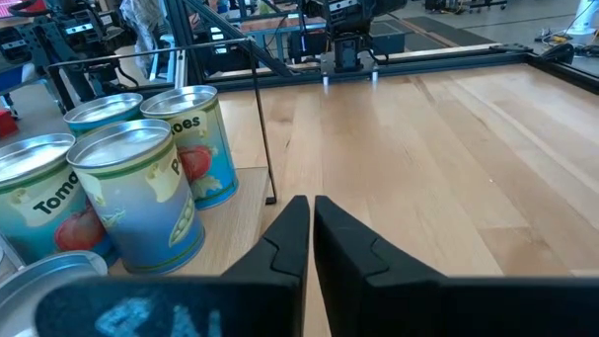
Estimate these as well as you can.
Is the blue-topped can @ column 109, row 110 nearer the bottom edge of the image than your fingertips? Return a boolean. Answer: False.
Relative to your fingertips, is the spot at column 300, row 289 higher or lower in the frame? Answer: Lower.
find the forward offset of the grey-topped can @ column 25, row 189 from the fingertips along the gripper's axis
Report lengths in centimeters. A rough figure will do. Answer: 8 centimeters.
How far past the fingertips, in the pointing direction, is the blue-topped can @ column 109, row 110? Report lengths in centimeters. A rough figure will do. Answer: 18 centimeters.
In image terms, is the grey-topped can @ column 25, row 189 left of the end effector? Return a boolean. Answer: True
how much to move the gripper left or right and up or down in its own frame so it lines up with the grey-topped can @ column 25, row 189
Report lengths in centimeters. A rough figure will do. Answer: Left by 17 centimeters, down by 3 centimeters.
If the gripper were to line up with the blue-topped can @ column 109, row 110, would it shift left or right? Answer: Left.
